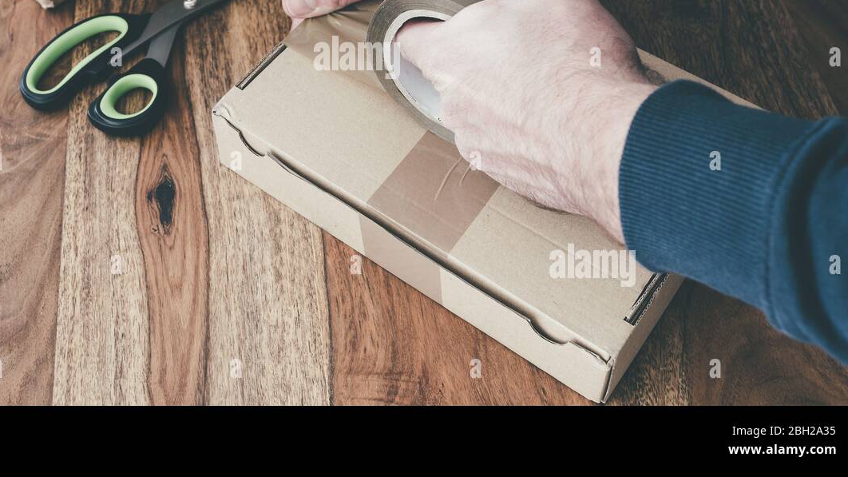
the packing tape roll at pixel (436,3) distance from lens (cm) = 75
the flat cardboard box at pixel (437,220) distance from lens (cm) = 75
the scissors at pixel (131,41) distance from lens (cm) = 87
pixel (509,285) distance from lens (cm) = 73
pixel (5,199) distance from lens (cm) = 82
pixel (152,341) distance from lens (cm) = 76
